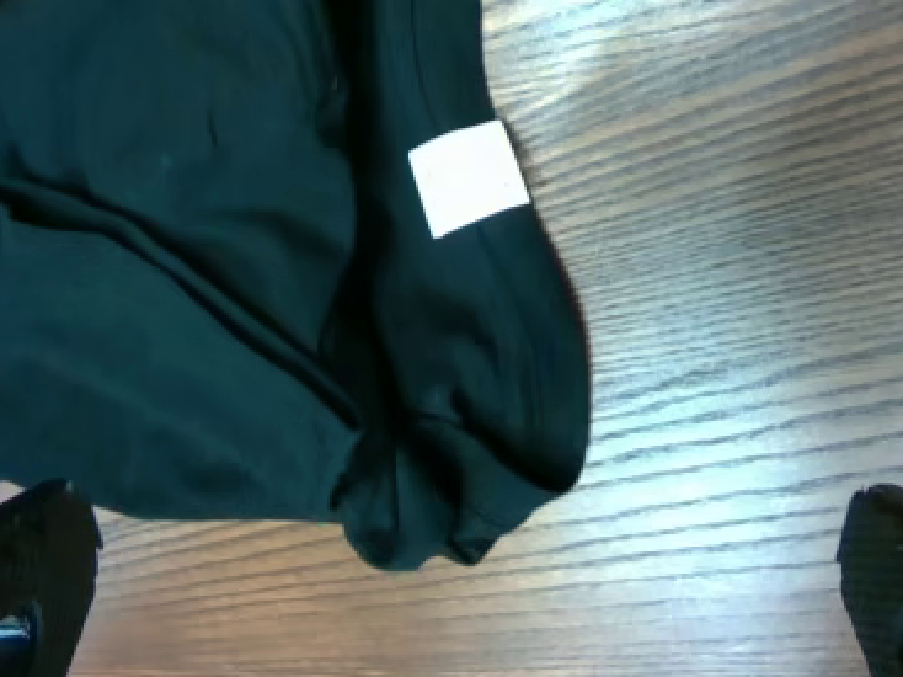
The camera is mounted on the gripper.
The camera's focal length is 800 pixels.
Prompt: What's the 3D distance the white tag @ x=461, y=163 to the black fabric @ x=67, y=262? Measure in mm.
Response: about 135 mm

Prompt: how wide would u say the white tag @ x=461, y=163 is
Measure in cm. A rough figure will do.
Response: about 3 cm

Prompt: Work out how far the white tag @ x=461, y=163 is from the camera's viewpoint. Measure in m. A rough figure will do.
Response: about 0.23 m

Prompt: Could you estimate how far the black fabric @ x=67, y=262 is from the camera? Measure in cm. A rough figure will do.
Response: about 26 cm

